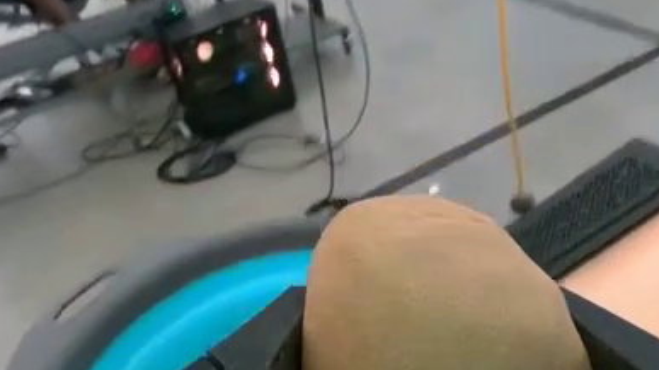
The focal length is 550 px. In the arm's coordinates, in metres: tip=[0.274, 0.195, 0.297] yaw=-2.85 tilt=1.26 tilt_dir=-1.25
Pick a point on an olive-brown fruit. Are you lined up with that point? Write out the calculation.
Olive-brown fruit: at (443, 350)
Where the gripper would land if lowered vertically: (430, 306)
Gap right in the picture: about 0.000 m
Gap up in the picture: about -0.027 m
Picture right, in the arm's axes = (cos(yaw), sin(yaw)) = (cos(-2.85), sin(-2.85)) = (-0.958, -0.287)
Picture up, in the arm's axes = (-sin(yaw), cos(yaw)) = (0.287, -0.958)
Move = gap right * picture right + gap up * picture up = 0.000 * (-0.958, -0.287) + (-0.027) * (0.287, -0.958) = (-0.008, 0.026) m
New position = tip + move = (0.274, 0.195) + (-0.008, 0.026) = (0.266, 0.221) m
Distance to move = sqrt((-0.008)^2 + 0.026^2) = 0.027 m
Lined up (within 0.02 m)? 0.027 >= 0.02, so no
